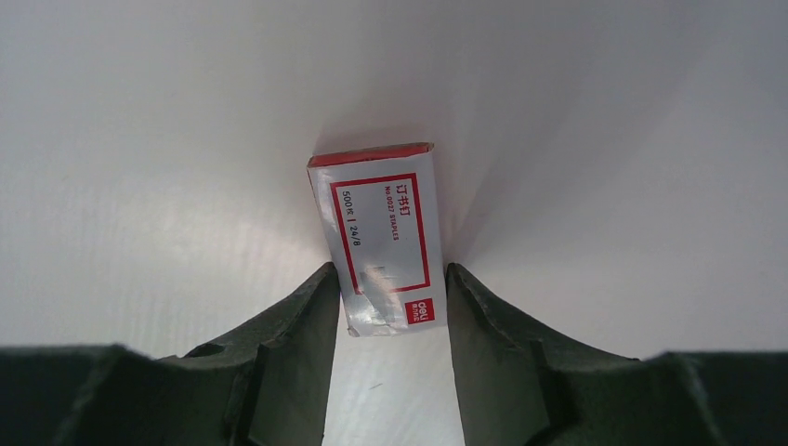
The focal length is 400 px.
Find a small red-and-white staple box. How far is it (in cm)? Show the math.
Position in the image: (386, 242)
Opposite edges: (329, 248), (439, 234)
Apparent span = √((439 − 329)² + (248 − 234)²) = 111 px
Real span ≈ 3.7 cm
Distance from the camera = focal length × real span / apparent span = 400 × 3.7 / 111 = 13.3 cm
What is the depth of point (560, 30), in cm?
11.4
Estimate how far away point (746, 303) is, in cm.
16.1
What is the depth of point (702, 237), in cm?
14.6
